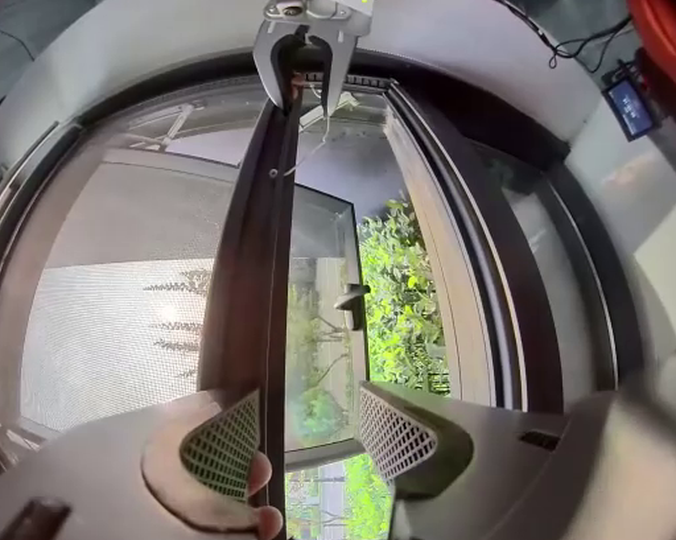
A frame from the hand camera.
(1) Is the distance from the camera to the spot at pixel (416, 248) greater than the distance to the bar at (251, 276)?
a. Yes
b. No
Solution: a
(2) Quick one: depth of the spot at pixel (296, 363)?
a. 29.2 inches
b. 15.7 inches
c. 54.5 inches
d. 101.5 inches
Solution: b
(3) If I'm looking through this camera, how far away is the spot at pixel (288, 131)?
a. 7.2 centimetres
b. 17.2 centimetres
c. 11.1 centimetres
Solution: b
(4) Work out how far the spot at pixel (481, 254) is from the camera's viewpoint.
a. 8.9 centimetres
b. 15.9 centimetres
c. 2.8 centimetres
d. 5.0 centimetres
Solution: b
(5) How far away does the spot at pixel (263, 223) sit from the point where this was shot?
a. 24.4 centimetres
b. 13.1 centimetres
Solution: b
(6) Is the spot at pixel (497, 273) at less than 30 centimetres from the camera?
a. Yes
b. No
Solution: a
